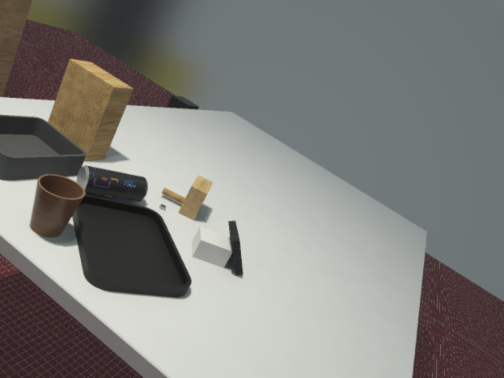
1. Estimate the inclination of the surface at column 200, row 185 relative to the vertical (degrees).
89°
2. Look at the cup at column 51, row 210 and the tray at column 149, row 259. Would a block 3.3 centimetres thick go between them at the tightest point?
nope
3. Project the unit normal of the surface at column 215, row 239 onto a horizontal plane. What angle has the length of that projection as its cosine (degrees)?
90°
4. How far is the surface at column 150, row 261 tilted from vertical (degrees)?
90°
